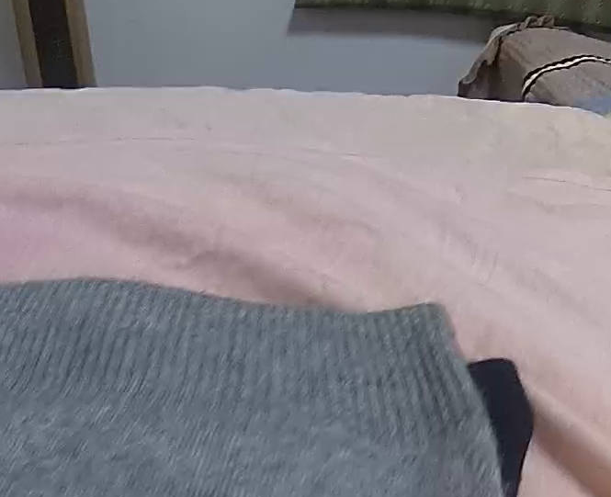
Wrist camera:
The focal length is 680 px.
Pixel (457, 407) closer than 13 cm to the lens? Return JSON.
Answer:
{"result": false}
